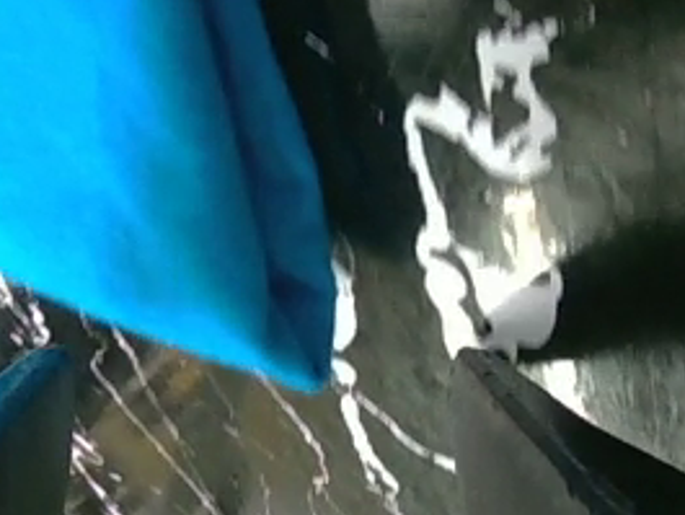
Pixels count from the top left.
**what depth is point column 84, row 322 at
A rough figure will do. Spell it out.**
Twenty-five centimetres

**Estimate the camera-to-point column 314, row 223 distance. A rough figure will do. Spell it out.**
Fourteen centimetres

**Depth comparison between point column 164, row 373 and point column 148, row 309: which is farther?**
Point column 164, row 373

